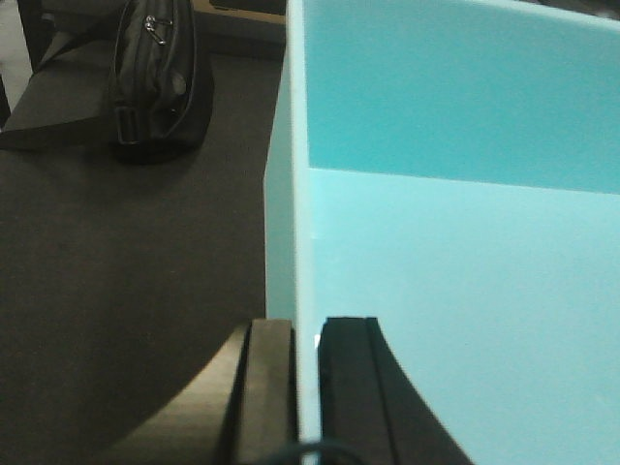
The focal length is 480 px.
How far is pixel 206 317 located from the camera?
545 millimetres

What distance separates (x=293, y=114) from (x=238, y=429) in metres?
0.096

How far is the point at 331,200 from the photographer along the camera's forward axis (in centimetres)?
24.3

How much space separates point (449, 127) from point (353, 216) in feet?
0.209

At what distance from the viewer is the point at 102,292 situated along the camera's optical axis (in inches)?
21.07

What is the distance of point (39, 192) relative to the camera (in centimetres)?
60.5

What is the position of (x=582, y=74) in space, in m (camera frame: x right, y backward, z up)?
(0.133, -0.224, 0.064)

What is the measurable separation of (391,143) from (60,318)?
0.430 metres

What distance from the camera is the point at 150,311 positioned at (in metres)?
0.536

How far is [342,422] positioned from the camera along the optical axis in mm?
74

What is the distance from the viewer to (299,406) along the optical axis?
8.9 cm

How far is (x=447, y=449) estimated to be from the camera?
0.070 meters

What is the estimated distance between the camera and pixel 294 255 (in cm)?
13.1

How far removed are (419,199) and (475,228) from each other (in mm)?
32

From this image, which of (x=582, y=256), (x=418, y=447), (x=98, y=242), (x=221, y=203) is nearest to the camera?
(x=418, y=447)

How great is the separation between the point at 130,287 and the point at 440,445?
1.717 feet

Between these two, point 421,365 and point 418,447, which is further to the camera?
point 421,365

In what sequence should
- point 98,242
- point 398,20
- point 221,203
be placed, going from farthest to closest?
point 221,203
point 98,242
point 398,20

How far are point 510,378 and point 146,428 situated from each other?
0.196 metres

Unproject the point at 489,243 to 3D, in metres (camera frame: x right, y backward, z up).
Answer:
(0.098, -0.245, -0.017)

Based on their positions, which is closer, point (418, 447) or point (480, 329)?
point (418, 447)

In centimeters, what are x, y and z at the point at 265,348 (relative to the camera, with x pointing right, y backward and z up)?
(-0.7, -10.1, -2.9)
